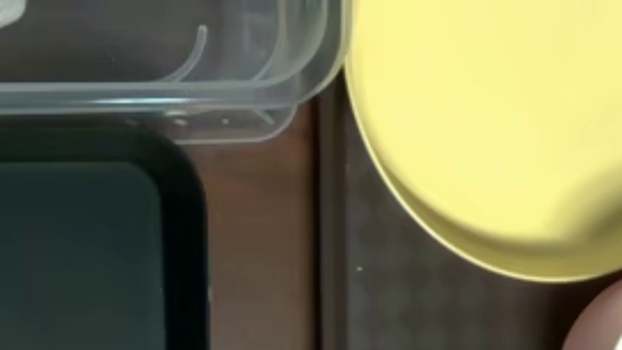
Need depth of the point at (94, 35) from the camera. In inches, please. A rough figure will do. Looks like 10 in.
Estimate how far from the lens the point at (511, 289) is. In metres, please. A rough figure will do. Its depth is about 0.31 m.
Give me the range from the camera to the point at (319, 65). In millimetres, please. Approximately 185 mm.
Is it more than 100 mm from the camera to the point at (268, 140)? yes
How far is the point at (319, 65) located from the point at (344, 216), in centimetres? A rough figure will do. Estimated: 11 cm.
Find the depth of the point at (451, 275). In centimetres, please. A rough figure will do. Estimated at 30 cm.
